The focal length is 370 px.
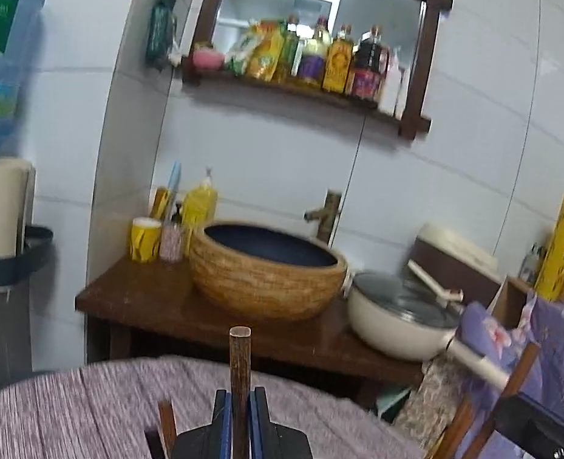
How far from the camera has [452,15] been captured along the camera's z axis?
1008 mm

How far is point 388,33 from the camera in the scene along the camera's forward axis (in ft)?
3.370

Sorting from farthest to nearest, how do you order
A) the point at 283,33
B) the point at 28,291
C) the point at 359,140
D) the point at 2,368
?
the point at 359,140 > the point at 283,33 > the point at 28,291 > the point at 2,368

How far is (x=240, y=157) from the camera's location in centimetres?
109.5

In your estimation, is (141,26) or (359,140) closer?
(141,26)

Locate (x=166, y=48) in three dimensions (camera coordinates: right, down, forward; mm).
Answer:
(-251, -438, 775)

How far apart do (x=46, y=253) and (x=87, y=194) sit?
5.96 inches

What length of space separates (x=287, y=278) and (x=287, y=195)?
0.440 m

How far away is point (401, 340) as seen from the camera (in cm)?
72.8

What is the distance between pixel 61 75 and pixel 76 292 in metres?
0.497

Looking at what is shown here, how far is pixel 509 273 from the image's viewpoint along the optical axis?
119.3cm

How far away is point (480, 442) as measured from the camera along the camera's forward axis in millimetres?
133

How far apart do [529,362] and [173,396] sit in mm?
469

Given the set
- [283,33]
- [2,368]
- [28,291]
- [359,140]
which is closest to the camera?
[2,368]

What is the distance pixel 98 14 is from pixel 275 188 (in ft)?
2.280

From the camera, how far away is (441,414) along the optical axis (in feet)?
2.433

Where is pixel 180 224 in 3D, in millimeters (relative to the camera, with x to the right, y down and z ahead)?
(-276, -19, 1000)

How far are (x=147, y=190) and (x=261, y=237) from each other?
0.371m

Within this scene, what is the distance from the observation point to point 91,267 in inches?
30.29

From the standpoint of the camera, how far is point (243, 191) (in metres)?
1.114

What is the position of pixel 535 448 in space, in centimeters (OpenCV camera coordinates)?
(10.9, 8.0, 10.7)

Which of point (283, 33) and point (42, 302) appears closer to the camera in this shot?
point (42, 302)

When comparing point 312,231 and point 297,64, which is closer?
point 297,64
